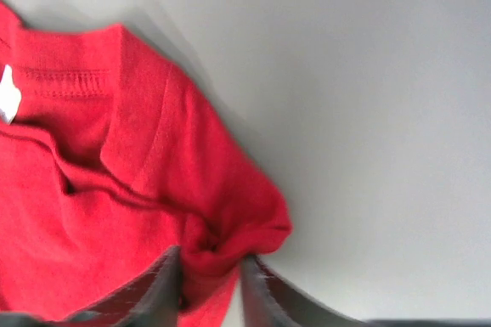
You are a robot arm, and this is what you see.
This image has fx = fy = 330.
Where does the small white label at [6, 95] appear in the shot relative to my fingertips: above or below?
above
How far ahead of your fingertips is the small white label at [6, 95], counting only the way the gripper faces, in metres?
0.060
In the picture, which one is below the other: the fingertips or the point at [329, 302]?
the point at [329, 302]
